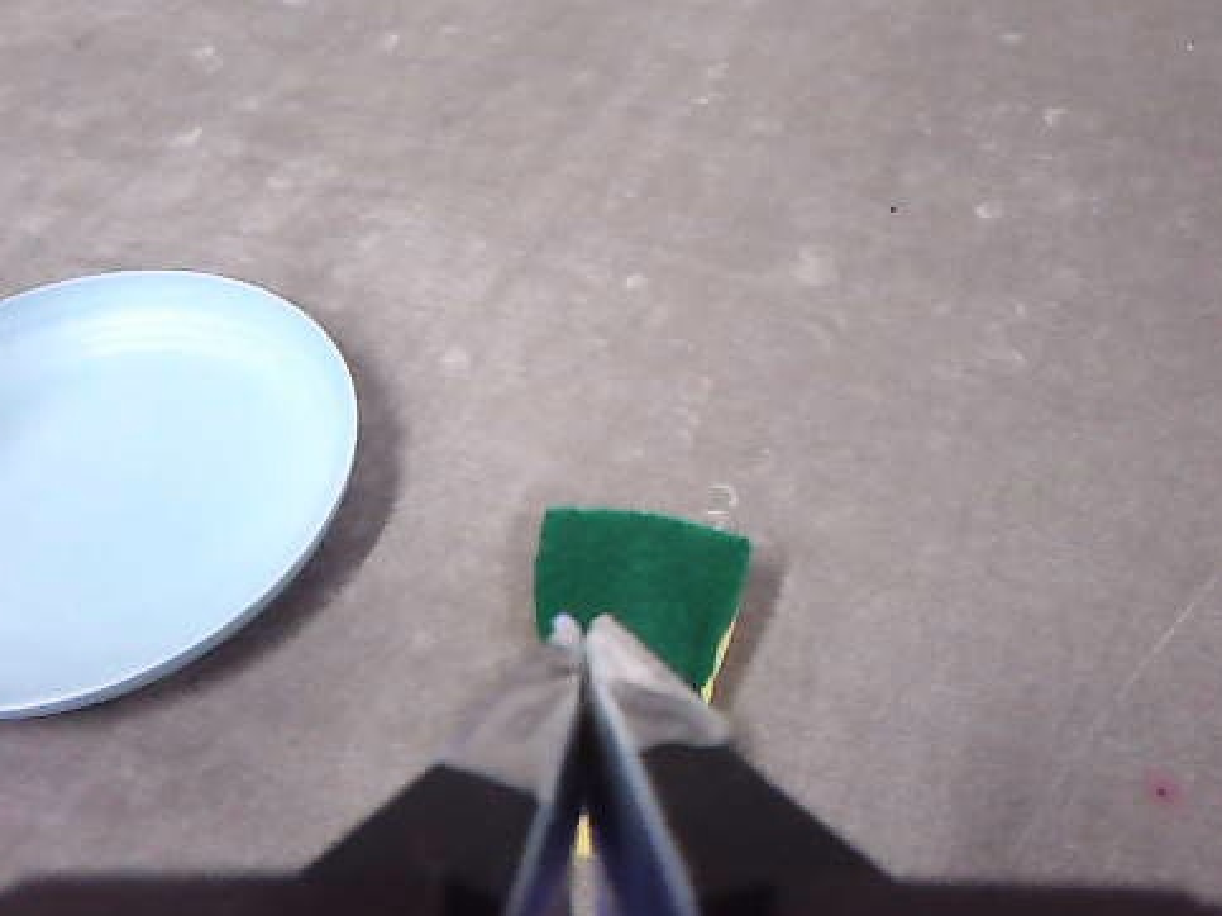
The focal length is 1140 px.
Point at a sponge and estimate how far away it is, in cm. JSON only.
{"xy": [641, 578], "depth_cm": 34.3}
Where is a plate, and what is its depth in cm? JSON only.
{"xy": [64, 487], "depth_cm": 41.8}
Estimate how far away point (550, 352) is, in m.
0.458
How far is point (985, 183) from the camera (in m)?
0.513
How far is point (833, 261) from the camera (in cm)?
48.5
